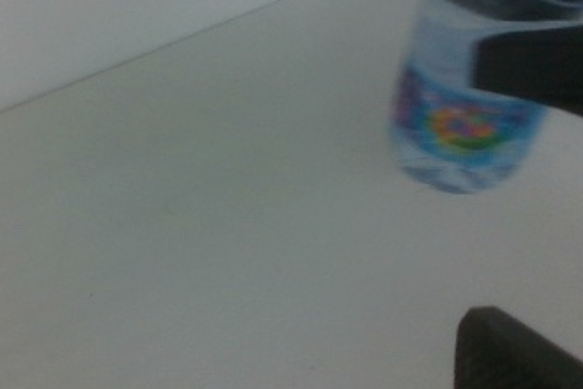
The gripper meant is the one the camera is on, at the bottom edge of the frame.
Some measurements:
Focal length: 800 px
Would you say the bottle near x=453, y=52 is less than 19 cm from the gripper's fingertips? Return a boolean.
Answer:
false
